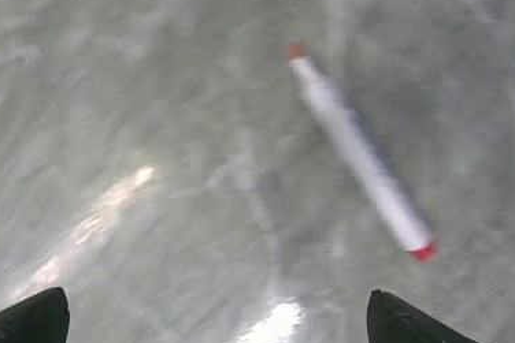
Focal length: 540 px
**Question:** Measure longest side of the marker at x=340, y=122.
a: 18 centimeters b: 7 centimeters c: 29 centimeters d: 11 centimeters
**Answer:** d

